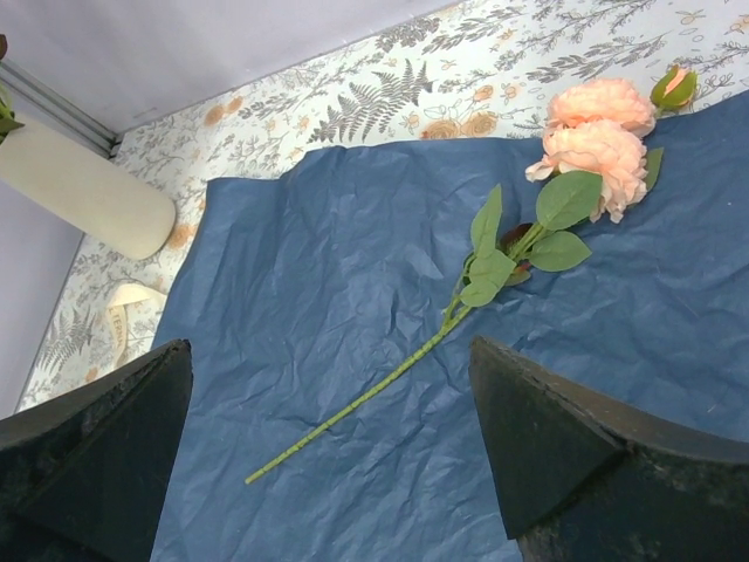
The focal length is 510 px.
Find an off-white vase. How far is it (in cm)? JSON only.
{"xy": [91, 193], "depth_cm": 58.4}
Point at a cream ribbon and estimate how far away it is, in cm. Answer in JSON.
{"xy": [132, 293], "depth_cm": 65.7}
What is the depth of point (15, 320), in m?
0.807
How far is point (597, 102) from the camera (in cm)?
35.0
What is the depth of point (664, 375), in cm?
31.2
